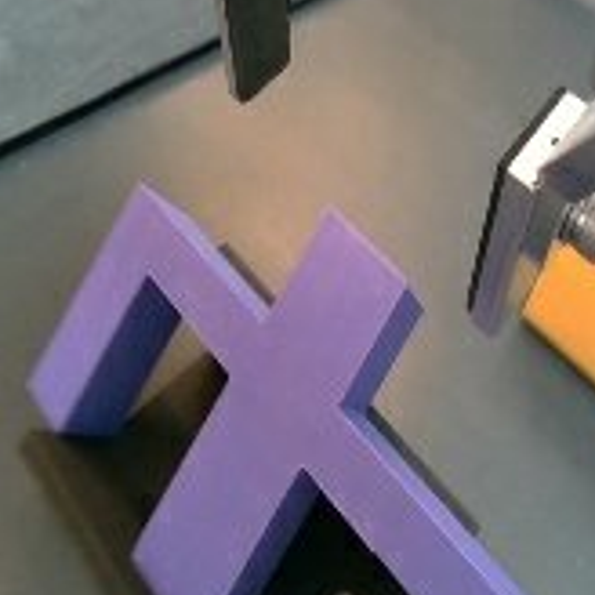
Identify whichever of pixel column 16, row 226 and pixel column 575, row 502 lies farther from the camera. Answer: Of pixel column 16, row 226 and pixel column 575, row 502, the one with the larger depth is pixel column 16, row 226.
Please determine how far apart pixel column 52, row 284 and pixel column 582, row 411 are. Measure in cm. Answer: Between pixel column 52, row 284 and pixel column 582, row 411, the distance is 24.8 cm.
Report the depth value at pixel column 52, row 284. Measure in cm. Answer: Measured from the camera, pixel column 52, row 284 is 26.5 cm away.
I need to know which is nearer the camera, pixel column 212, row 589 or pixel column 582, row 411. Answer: Out of pixel column 212, row 589 and pixel column 582, row 411, closest to the camera is pixel column 212, row 589.
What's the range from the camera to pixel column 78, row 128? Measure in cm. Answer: The distance between the lens and pixel column 78, row 128 is 32.1 cm.
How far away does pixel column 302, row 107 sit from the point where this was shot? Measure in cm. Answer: From the look of it, pixel column 302, row 107 is 35.3 cm from the camera.
